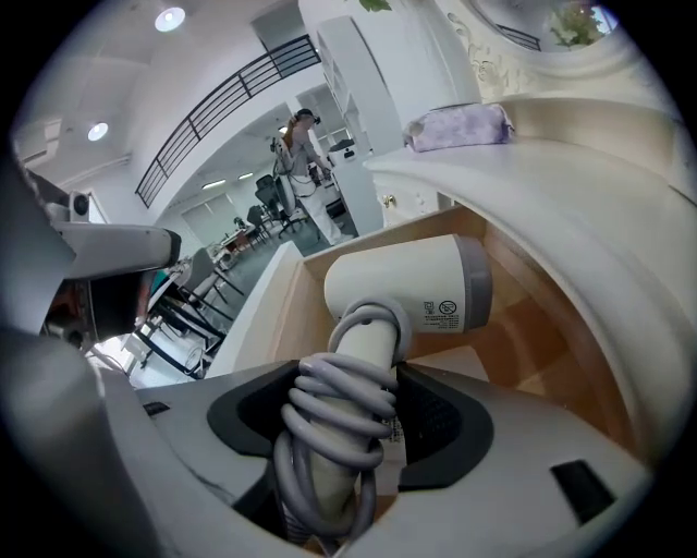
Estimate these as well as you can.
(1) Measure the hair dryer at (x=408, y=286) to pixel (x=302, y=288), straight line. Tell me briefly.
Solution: Best guess: 4.8 inches.
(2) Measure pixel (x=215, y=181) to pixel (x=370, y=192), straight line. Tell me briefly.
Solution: Best guess: 179.3 inches.
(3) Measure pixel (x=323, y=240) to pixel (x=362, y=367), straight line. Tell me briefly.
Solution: Best guess: 85.3 inches.
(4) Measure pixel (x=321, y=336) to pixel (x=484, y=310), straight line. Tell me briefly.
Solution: Best guess: 6.2 inches.
